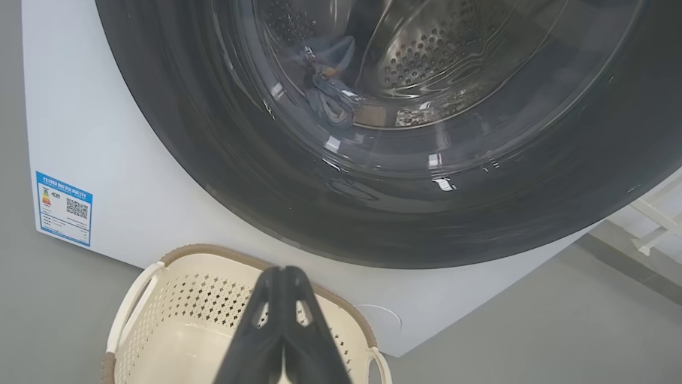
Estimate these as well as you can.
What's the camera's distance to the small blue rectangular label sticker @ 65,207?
approx. 39.0 cm

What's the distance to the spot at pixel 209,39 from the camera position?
approx. 27.2 cm

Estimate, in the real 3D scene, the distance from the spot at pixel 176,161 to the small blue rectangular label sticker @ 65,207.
approx. 17.0 cm

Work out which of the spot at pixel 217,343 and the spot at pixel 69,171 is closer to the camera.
the spot at pixel 69,171

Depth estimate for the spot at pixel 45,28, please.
approx. 26.8 cm

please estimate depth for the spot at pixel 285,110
approx. 33.7 cm

